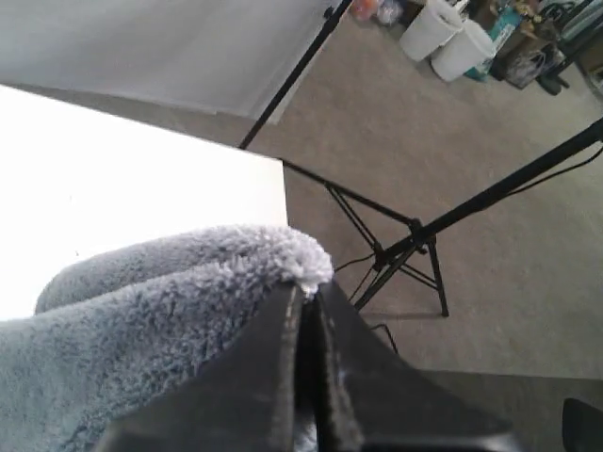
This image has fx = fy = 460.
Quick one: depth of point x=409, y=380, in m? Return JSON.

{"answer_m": 0.07}

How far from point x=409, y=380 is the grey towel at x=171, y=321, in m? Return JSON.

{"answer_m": 0.07}

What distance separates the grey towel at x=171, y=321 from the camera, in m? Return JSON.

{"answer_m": 0.12}

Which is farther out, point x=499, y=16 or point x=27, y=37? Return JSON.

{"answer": "point x=499, y=16"}

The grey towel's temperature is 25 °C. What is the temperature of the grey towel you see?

The grey towel is at 25 °C.

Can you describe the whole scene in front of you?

A fluffy grey cloth is at the dark gripper in the foreground, on or just above a white tabletop. Beyond the table there is a greyish-brown floor with black stand legs and poles. In the upper right are white bucket-like containers and other assorted items, and a pale sheet or panel hangs at the upper left.

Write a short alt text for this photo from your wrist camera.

A fluffy cloth lies folded over at a robot's dark gripper, beside a white tabletop.

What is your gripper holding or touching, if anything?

A fluffy grey towel

